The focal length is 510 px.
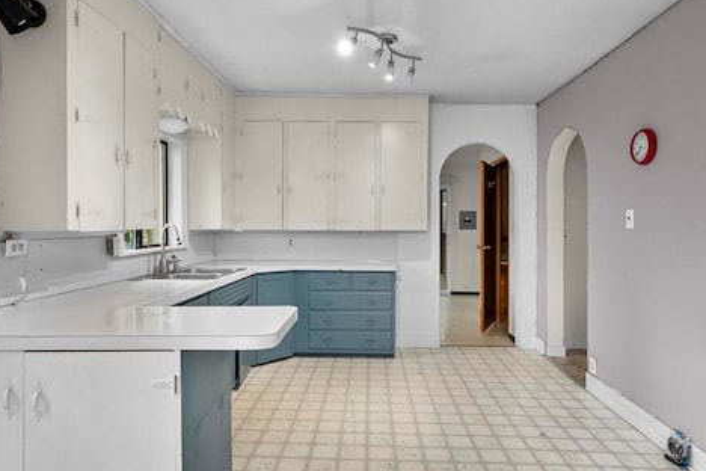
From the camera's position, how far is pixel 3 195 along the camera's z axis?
2342 millimetres

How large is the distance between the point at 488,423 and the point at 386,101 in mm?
3145

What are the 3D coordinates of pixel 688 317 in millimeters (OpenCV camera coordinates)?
(1795, 440, 2680)

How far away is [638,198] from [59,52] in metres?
3.25

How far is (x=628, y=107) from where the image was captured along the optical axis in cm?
337

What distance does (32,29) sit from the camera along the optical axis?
231 centimetres

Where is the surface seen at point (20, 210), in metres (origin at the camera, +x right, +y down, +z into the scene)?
(-1.48, -0.11, 2.34)

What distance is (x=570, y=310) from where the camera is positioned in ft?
16.6

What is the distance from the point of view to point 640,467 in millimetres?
2643

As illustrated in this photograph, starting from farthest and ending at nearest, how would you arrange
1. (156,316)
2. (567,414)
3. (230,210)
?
(230,210), (567,414), (156,316)

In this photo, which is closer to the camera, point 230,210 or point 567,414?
point 567,414

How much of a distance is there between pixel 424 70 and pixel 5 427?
3.66 metres

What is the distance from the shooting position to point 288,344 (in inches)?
191

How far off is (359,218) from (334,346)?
128cm

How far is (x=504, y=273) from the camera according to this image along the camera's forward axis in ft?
19.2

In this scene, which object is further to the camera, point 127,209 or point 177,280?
point 177,280

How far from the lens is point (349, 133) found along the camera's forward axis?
509 cm

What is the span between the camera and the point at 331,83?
4.71 metres

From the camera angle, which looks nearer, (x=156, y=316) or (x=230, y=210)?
(x=156, y=316)

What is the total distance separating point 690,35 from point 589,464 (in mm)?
2351

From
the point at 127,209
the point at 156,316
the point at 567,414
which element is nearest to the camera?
the point at 156,316

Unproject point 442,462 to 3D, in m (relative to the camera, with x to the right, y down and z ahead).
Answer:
(0.49, 1.23, 2.72)

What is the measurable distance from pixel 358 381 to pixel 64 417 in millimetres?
2810
